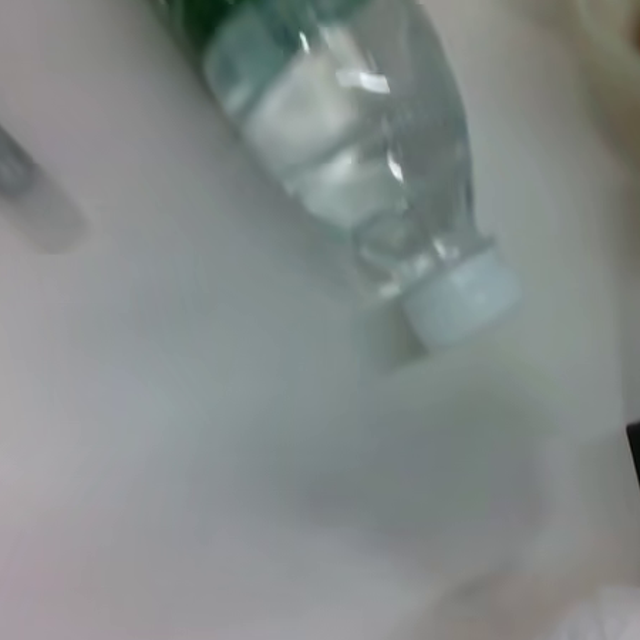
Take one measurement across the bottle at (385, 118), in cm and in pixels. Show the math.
True size ≈ 5.3 cm
Opposite edges: (279, 180), (454, 79)
Size in pixels = √((454 - 279)² + (180 - 79)²) = 202 px
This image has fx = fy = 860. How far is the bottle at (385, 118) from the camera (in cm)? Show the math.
Distance from the camera = focal length · true size / size in pixels = 860 · 5.3 / 202 = 22.6 cm
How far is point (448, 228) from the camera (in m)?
0.222
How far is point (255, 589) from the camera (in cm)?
23.2
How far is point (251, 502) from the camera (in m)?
0.236
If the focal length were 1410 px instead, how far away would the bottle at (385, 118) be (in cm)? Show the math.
Distance from the camera = focal length · true size / size in pixels = 1410 · 5.3 / 202 = 37.0 cm
